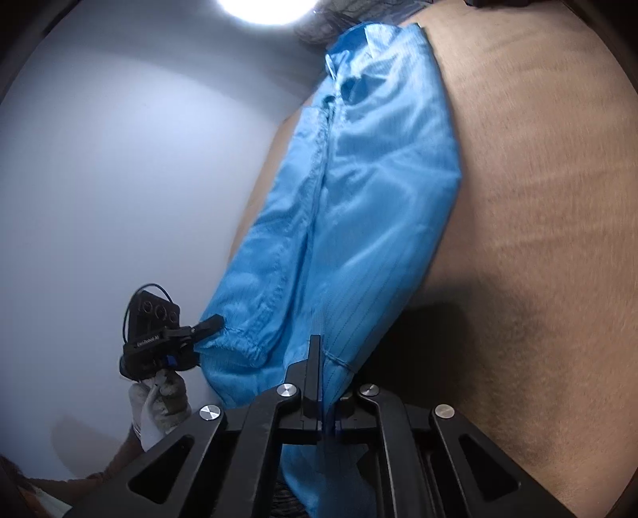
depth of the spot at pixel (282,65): 63.2 cm
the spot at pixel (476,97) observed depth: 11.6 cm
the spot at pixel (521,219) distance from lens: 8.7 cm
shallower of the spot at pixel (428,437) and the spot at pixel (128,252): The spot at pixel (428,437)
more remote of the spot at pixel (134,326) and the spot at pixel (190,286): The spot at pixel (190,286)
